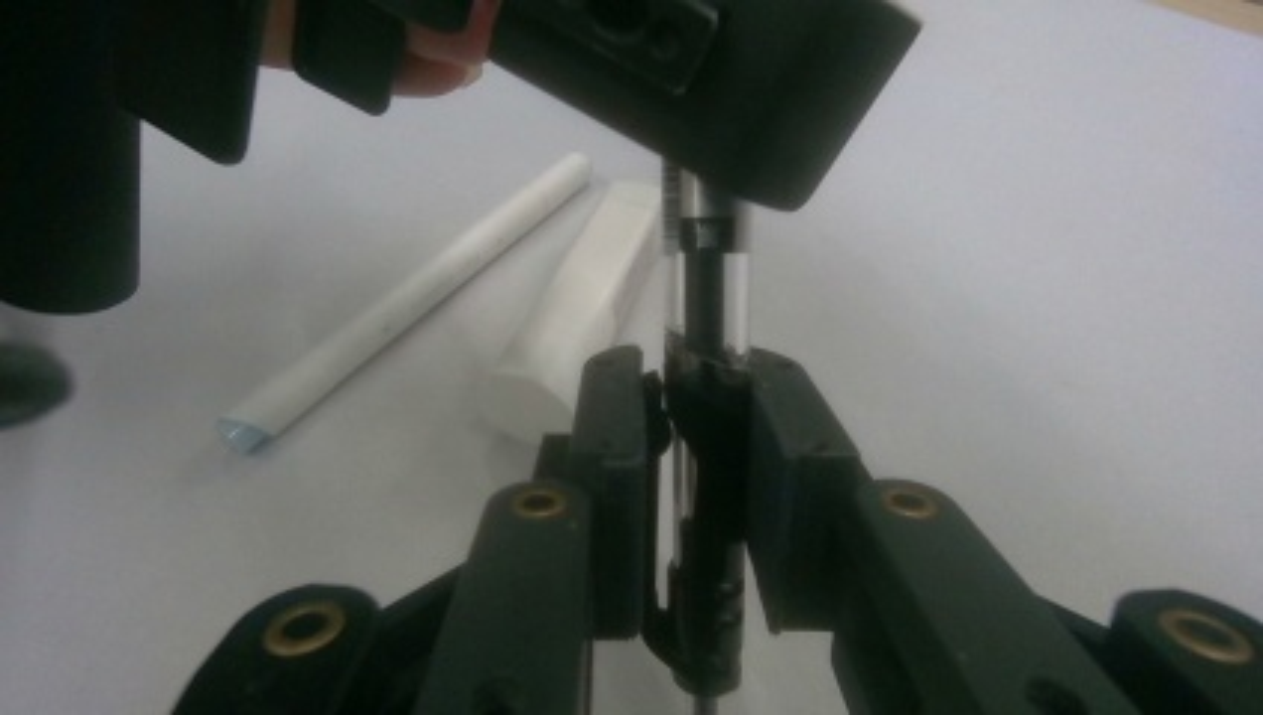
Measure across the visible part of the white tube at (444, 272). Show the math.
Real size ≈ 14.4 cm
Opposite edges: (228, 443), (586, 161)
Size in the image = √((586 - 228)² + (443 - 161)²) = 456 px
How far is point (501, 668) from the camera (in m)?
0.048
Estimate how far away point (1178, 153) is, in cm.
23.5
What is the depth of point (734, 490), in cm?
8.8
